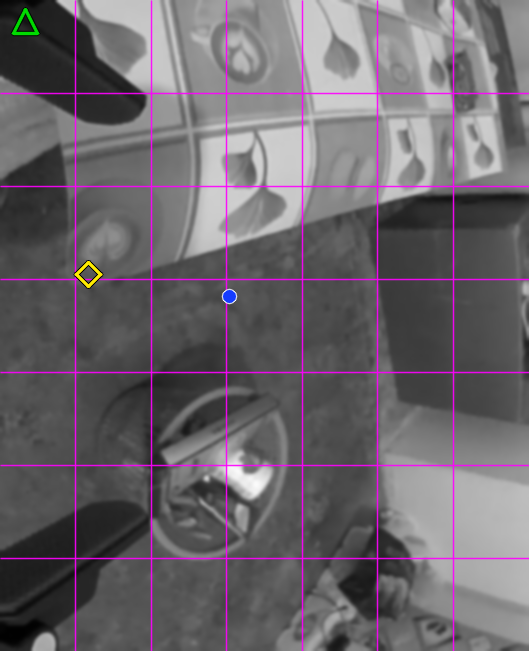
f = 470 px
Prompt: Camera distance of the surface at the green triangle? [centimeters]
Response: 6.0

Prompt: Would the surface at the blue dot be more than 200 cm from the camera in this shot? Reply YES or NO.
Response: NO

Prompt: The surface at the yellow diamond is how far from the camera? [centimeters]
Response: 22.0

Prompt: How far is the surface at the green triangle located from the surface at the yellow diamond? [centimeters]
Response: 16.9

